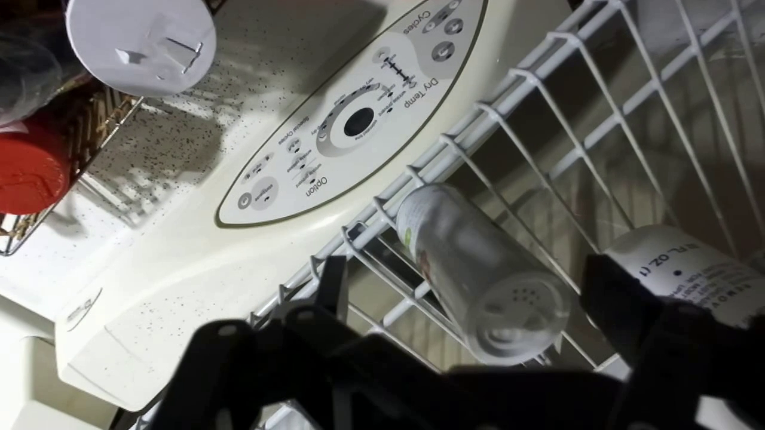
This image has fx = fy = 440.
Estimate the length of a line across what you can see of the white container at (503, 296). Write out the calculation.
Physical size ≈ 3.7 cm
Opposite edges: (445, 309), (509, 236)
Apparent size = √((509 − 445)² + (309 − 236)²) = 97 px
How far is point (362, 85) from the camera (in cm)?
42.8
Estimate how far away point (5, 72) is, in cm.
26.0
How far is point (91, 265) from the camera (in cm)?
50.8
